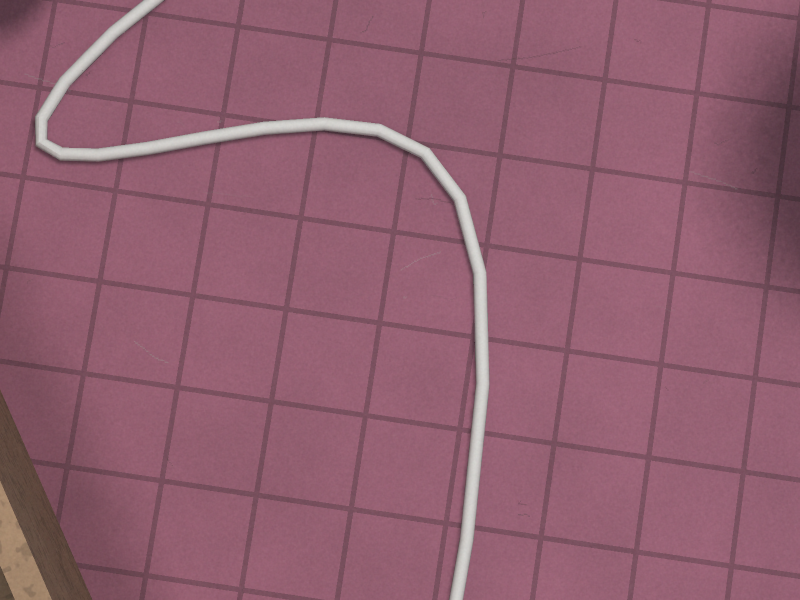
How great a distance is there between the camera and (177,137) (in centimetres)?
63.3

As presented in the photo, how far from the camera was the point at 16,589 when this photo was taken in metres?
0.495

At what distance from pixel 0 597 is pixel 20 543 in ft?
0.389

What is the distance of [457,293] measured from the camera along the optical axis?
2.063ft

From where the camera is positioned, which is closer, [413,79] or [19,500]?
[19,500]

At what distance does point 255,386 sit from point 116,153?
0.205 ft

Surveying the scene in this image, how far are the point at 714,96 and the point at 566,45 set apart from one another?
0.036 meters

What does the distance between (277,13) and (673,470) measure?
0.140 metres

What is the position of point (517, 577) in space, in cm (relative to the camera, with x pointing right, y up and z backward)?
(2.6, -6.2, -61.6)

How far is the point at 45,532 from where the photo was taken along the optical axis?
1.833 feet

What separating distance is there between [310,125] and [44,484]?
0.334 feet

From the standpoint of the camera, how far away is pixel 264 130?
63.3cm

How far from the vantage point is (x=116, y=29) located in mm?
637

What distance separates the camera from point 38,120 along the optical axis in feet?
2.077

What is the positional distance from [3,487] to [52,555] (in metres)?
0.052

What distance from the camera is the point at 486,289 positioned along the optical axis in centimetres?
62.7

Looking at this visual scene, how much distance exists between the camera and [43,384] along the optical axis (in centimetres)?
62.4

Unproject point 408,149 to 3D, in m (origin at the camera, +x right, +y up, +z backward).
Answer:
(0.002, 0.035, -0.633)

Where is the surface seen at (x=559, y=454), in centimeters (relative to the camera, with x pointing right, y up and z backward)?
(3.6, -3.5, -62.2)
